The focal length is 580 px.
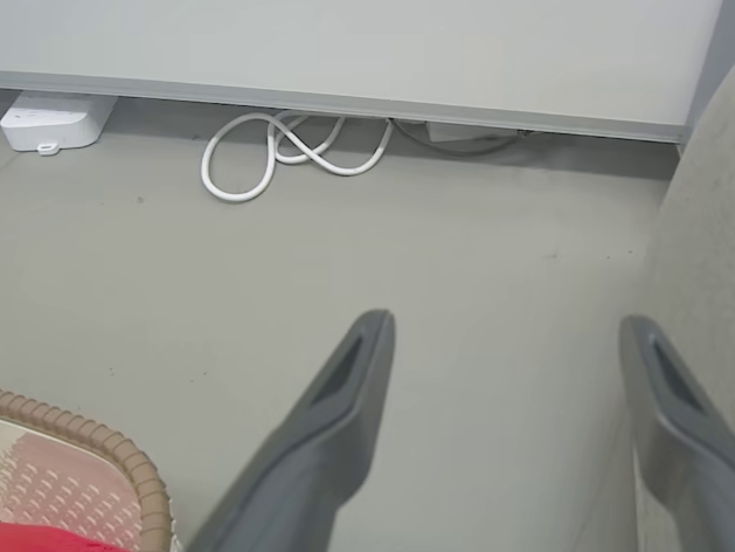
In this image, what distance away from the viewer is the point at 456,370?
1.496 feet

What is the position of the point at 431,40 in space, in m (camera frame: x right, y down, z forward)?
(0.060, -0.221, 0.545)

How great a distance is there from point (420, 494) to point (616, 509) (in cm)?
13.5

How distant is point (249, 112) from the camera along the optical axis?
75.3 centimetres

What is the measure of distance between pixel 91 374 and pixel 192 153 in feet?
0.974

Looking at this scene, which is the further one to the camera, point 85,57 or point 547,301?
point 85,57

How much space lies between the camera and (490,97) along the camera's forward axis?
0.568m

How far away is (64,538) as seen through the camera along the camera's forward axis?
333mm

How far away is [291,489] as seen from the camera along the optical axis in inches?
2.91

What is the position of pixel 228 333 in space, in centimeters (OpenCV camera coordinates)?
(-11.2, 4.9, 51.4)

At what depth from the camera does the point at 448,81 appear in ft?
1.867

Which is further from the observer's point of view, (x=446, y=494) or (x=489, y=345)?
(x=489, y=345)

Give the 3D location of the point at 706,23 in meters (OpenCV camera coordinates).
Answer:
(0.295, -0.227, 0.458)

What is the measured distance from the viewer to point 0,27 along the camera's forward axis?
668mm

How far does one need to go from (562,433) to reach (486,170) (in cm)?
33.3

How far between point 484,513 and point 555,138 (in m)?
0.465

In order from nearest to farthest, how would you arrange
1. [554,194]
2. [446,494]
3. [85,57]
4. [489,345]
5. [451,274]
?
[446,494] < [489,345] < [451,274] < [554,194] < [85,57]

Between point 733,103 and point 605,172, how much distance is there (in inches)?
16.72

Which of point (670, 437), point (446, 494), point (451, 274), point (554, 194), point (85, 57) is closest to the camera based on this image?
point (670, 437)

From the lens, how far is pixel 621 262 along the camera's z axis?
0.515 meters

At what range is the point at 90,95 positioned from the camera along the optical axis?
748 mm

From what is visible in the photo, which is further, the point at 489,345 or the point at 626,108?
the point at 626,108

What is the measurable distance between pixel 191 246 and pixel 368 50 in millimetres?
251
